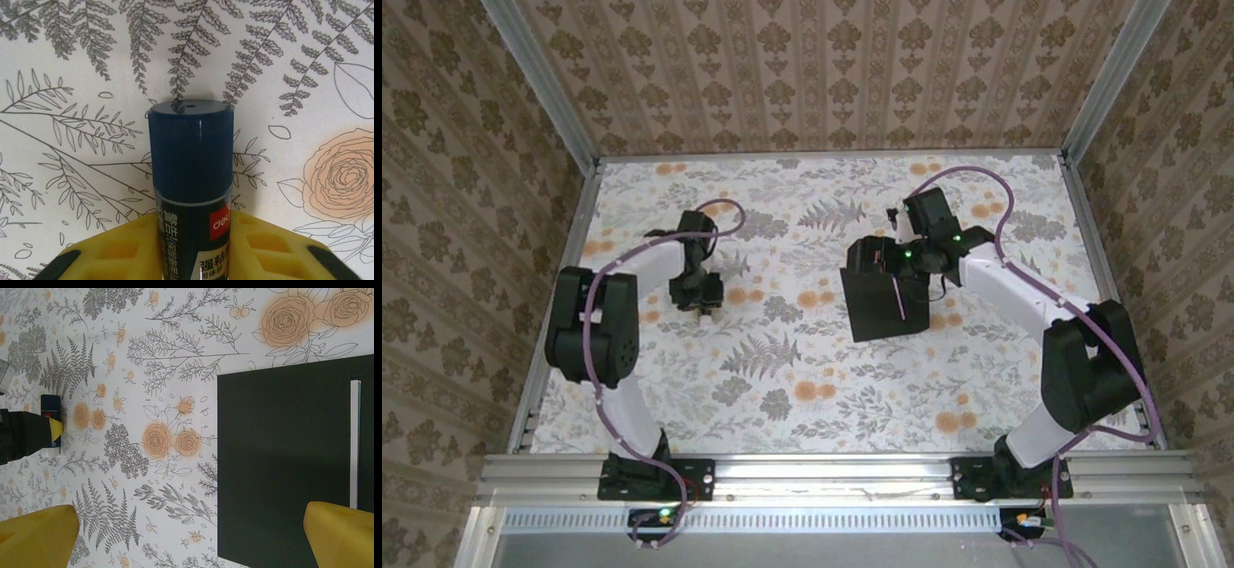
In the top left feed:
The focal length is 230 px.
- What three-part shift, in the hand's frame, reaches the glue stick seen at [191, 175]? Reply in plain English.
- Relative to the jaws and in their own frame, the glue stick seen at [191, 175] is 0.0 inches left, 1.4 inches up and 0.6 inches back.
